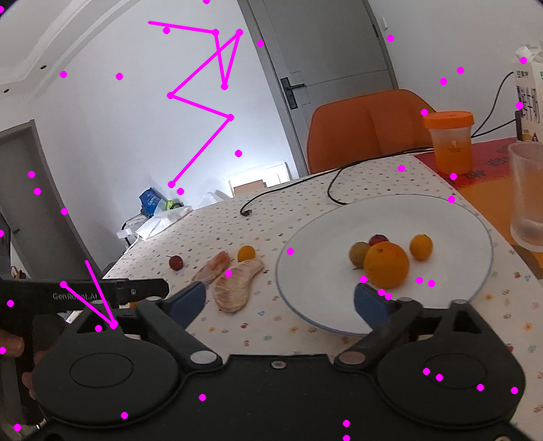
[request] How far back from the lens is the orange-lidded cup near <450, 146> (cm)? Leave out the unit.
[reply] 35.1
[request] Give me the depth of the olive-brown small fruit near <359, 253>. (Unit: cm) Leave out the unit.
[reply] 23.8
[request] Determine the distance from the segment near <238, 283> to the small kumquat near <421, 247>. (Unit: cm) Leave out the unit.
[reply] 20.0
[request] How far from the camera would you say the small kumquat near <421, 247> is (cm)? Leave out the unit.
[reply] 21.5
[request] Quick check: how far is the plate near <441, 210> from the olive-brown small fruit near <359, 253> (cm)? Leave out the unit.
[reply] 10.9
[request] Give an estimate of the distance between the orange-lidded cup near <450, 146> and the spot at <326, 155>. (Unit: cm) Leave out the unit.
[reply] 42.3
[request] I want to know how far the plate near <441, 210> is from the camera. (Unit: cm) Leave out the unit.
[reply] 23.7
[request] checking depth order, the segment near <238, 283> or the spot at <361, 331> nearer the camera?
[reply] spot at <361, 331>
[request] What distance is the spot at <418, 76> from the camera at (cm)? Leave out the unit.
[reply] 110.2
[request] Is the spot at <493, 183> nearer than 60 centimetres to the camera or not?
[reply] Yes
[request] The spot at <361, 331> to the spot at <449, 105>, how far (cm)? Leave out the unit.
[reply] 127.1
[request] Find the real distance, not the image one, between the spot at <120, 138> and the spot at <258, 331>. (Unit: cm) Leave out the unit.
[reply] 227.1
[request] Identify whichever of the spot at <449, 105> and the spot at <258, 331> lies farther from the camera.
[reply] spot at <449, 105>
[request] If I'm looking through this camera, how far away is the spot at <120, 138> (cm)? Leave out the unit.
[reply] 181.4
